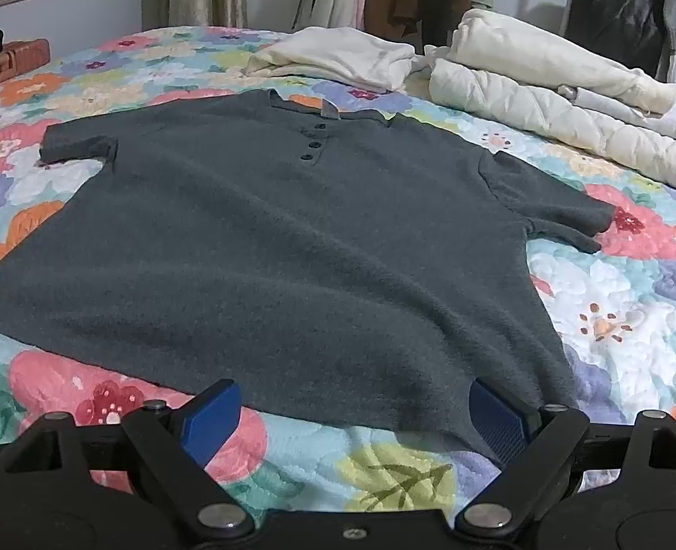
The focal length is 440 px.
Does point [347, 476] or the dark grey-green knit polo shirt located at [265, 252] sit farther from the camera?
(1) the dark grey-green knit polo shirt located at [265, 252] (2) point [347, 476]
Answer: 1
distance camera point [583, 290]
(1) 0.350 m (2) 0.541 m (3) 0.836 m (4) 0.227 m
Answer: 1
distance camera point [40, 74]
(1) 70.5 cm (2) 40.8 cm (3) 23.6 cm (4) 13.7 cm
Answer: 1
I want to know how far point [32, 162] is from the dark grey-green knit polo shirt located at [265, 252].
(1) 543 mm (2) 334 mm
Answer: 2
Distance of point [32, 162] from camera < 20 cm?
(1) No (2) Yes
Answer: 1
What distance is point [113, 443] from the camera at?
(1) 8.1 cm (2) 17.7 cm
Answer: 1
